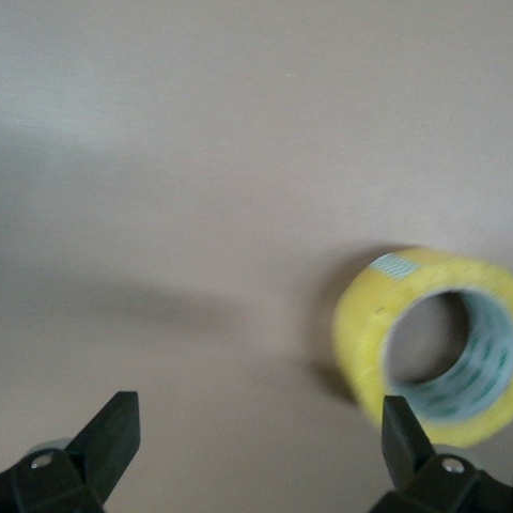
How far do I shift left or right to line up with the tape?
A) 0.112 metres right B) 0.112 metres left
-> A
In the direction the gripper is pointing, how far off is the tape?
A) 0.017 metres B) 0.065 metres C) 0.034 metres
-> B
